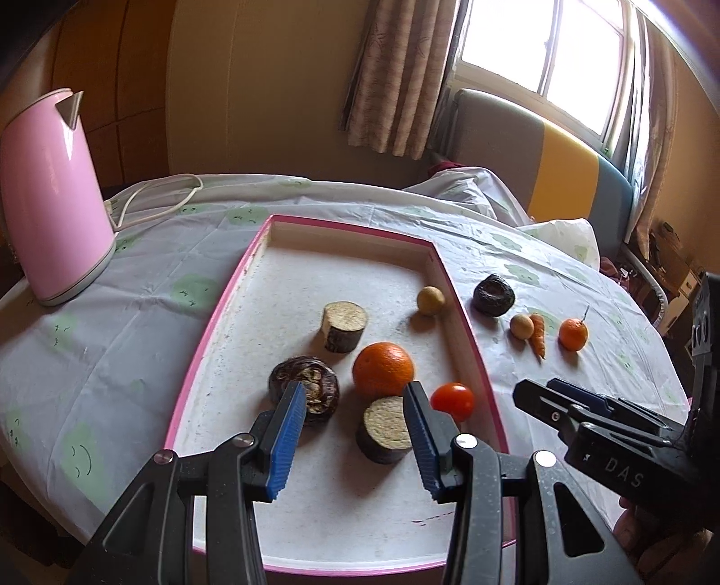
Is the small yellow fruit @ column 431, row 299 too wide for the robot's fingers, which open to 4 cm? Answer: No
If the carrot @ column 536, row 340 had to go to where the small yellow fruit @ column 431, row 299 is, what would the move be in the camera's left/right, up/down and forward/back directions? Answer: 12.6 cm to the left, then 4.1 cm up, then 0.7 cm back
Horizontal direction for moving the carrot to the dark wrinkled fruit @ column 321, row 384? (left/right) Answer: Left
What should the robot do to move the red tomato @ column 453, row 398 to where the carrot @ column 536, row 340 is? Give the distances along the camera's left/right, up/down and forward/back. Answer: 13.1 cm to the right, then 2.6 cm up, then 8.6 cm forward
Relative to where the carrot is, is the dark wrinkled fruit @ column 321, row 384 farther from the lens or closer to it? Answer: Closer
